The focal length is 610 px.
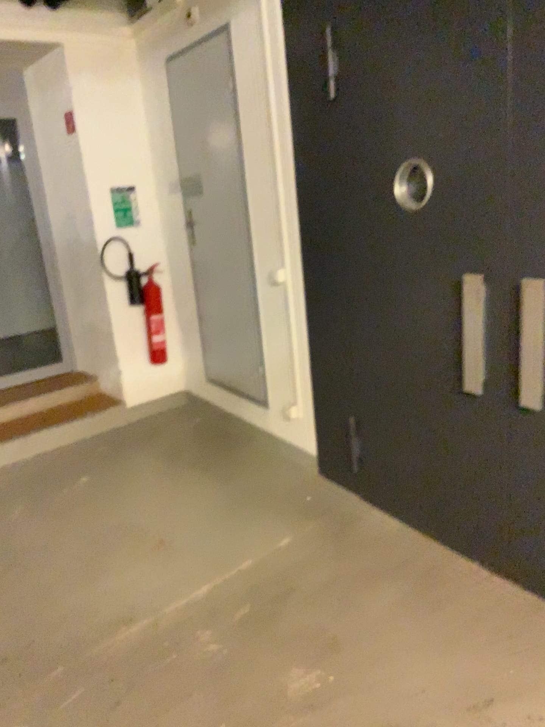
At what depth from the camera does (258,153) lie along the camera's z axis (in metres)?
3.26

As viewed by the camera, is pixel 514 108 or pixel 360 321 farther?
pixel 360 321

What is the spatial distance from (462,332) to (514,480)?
1.93 ft

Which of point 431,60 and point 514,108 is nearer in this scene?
point 514,108

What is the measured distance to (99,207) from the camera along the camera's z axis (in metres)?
4.28

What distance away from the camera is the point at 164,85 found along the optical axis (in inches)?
159

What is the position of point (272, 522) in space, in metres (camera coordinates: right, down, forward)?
(0.01, 0.83, 3.04)

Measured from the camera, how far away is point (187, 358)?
4.49 meters

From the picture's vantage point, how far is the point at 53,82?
420 centimetres

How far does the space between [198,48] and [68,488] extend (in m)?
2.67

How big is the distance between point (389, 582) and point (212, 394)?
216cm

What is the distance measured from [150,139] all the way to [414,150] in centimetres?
257

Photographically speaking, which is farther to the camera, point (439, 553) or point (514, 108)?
point (439, 553)

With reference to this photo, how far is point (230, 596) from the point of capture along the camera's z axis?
2506mm

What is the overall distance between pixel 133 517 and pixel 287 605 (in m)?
1.13

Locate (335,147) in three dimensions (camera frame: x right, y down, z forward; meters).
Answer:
(0.29, -0.93, 2.75)

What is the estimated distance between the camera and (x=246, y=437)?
400 centimetres

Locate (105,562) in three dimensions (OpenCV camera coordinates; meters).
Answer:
(-0.77, 0.95, 2.83)

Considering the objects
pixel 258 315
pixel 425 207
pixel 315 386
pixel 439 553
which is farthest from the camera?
pixel 258 315

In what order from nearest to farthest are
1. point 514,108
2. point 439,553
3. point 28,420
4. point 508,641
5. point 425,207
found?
point 514,108, point 508,641, point 425,207, point 439,553, point 28,420

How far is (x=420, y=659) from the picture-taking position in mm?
2082

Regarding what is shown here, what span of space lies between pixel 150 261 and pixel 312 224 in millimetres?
1921

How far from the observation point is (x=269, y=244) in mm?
3344
